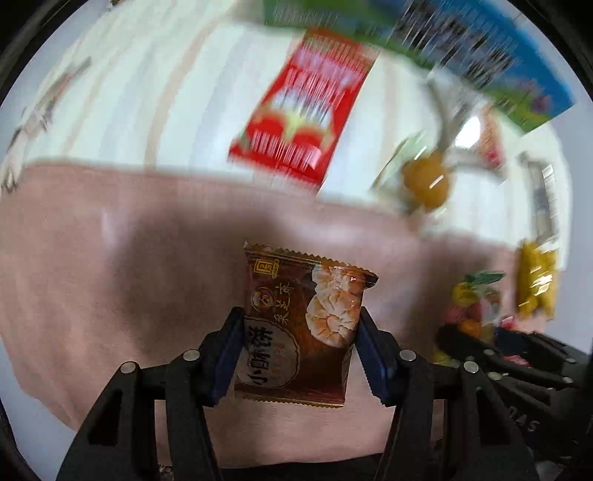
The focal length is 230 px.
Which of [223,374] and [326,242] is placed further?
[326,242]

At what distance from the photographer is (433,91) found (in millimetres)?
142

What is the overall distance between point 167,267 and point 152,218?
32mm

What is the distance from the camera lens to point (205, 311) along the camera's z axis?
12.9 centimetres

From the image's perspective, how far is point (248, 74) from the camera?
0.12 m

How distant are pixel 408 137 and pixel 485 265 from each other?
0.12m

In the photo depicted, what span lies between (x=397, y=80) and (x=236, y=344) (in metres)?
0.22

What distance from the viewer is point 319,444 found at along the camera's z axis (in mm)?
152

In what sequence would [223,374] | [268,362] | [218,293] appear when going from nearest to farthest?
[223,374], [268,362], [218,293]

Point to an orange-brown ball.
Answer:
(426, 180)

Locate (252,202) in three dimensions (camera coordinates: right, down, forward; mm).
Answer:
(-26, -27, 127)

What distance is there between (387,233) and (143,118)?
0.19 metres

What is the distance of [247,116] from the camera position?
0.12 meters

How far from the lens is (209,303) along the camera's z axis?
0.423ft

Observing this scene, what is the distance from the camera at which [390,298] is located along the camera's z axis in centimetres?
14.1

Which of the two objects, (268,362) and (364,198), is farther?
(364,198)

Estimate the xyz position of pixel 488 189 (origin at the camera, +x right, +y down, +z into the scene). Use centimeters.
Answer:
(17.1, -5.5, 14.5)

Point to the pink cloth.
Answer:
(92, 281)

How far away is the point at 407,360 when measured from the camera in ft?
0.23
